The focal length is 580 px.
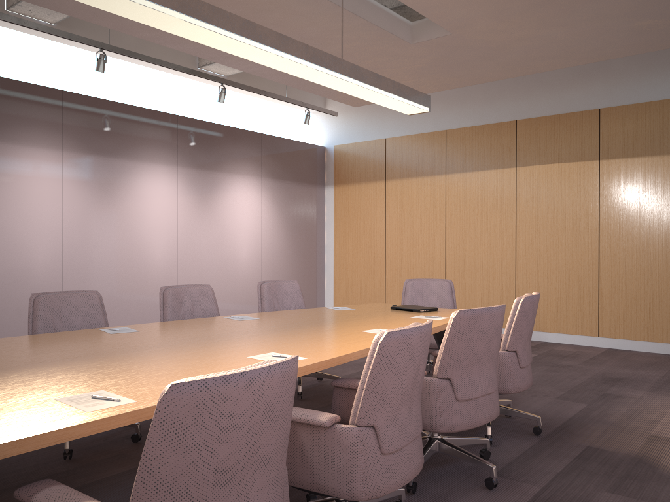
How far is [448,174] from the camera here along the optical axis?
8.71 m

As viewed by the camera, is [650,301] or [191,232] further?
[191,232]

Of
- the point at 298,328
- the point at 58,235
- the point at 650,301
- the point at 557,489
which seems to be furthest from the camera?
the point at 650,301

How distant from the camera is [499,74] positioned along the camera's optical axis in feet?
20.1

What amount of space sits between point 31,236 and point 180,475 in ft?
19.1

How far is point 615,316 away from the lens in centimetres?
727

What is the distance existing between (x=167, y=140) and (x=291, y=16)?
362cm

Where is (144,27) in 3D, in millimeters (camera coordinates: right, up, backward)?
(-1591, 1869, -4839)

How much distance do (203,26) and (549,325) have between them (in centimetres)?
633

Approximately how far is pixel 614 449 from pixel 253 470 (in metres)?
2.95

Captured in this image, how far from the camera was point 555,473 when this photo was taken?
3.23m

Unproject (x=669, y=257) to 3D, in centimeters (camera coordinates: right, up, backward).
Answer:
(398, -7, -689)

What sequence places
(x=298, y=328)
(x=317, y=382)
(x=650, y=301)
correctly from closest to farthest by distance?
(x=298, y=328) → (x=317, y=382) → (x=650, y=301)

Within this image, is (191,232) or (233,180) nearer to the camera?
(191,232)

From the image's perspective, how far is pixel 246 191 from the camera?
8.78m

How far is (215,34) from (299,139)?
7.12 meters

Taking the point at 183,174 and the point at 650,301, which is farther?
the point at 183,174

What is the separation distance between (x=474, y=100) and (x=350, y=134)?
2.28m

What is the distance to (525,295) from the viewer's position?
3839mm

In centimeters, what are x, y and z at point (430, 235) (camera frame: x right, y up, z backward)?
(147, 24, -890)

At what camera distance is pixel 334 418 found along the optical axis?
218 centimetres

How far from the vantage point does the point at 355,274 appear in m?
9.80

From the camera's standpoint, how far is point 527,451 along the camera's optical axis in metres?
3.59
